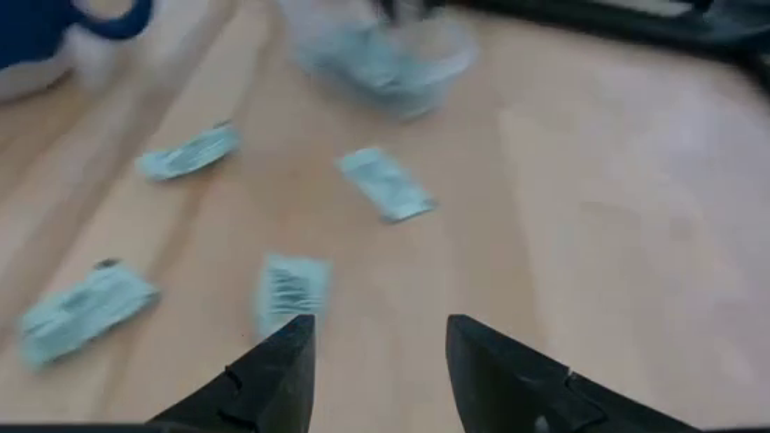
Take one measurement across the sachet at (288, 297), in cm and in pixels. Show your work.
True span ≈ 3.3 cm
Opposite edges: (256, 295), (326, 300)
Span in the image = √((326 − 256)² + (300 − 295)²) = 70 px
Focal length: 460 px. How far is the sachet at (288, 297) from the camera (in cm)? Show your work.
Depth = focal length × true span ÷ span in the image = 460 × 3.3 ÷ 70 = 21.7 cm
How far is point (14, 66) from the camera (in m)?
0.27
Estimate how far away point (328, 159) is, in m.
0.29
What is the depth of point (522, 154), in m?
0.33
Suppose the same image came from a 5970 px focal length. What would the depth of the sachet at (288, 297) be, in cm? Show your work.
Depth = focal length × true span ÷ span in the image = 5970 × 3.3 ÷ 70 = 281.4 cm
